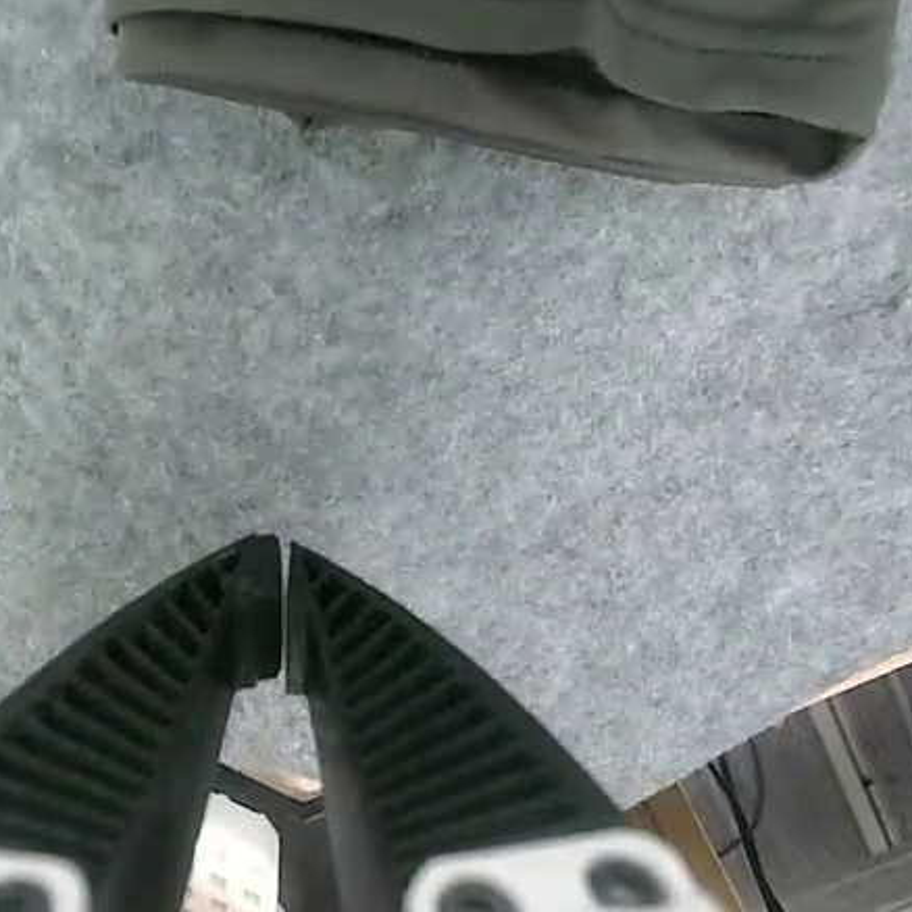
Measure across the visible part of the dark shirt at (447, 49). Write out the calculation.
Actual size ~ 13.8 cm
Opposite edges: (121, 49), (892, 49)
Apparent size = 892 - 121 = 771 px
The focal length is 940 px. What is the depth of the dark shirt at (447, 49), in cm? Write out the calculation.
Distance from the camera = focal length * actual size / apparent size = 940 * 13.8 / 771 = 16.8 cm
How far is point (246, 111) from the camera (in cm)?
20.9
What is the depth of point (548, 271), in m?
0.220
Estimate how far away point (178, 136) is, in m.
0.210
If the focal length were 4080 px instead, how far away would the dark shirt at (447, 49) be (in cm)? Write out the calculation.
Distance from the camera = focal length * actual size / apparent size = 4080 * 13.8 / 771 = 73.0 cm
